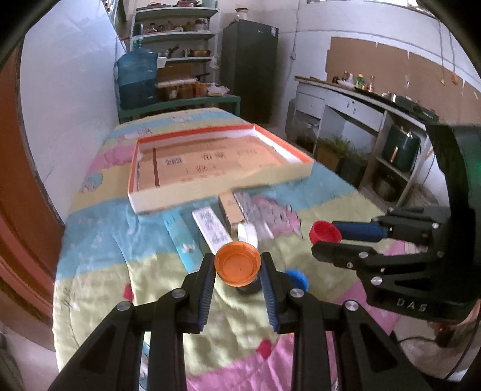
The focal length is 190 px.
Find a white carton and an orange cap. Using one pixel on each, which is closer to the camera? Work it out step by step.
White carton: pixel (210, 229), depth: about 19.9 cm
Orange cap: pixel (237, 264), depth: about 11.5 cm
Compare the depths: 11.5 < 19.9
Answer: orange cap
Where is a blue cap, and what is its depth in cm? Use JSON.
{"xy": [298, 278], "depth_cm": 15.9}
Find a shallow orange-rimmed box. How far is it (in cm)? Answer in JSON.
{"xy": [222, 164], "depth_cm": 32.3}
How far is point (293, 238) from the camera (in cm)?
20.8
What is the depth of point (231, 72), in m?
1.71
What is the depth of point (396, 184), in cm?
92.5
